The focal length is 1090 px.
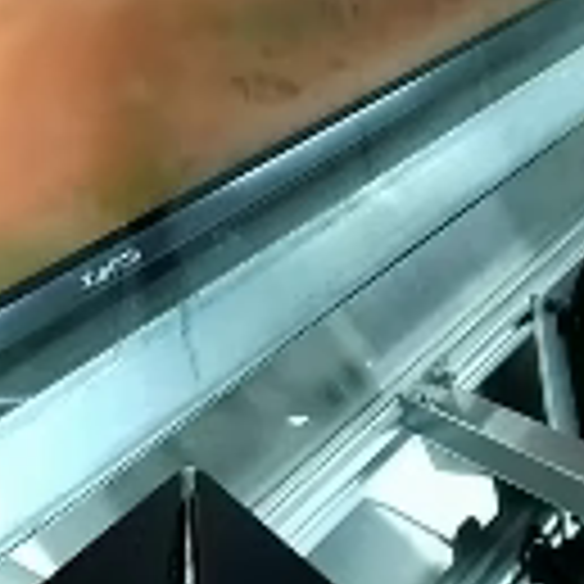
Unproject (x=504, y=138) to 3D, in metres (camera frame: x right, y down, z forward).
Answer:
(0.106, -0.077, 0.563)

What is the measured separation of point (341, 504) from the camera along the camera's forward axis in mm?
442

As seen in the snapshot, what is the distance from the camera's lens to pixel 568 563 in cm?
60.3

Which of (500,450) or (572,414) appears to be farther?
(572,414)

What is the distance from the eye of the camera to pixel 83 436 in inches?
13.87

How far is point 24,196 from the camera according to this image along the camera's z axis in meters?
0.334

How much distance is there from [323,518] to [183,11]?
202 millimetres

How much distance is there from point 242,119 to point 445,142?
0.453 feet

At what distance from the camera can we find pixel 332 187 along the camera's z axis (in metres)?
0.458

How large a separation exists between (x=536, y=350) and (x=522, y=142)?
107mm

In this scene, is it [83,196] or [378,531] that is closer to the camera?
[83,196]

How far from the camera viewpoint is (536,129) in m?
0.588

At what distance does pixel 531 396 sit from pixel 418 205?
5.20 inches

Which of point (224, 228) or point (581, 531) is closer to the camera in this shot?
point (224, 228)

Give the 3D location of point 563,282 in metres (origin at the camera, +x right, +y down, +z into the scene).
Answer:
(0.140, -0.004, 0.581)

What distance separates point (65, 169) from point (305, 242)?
12.4 centimetres

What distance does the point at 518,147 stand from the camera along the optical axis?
575 mm

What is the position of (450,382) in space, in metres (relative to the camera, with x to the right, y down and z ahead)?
(0.070, 0.040, 0.491)

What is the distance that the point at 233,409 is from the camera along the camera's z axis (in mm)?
417

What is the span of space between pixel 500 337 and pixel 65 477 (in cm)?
26.2

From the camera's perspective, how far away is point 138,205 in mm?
374
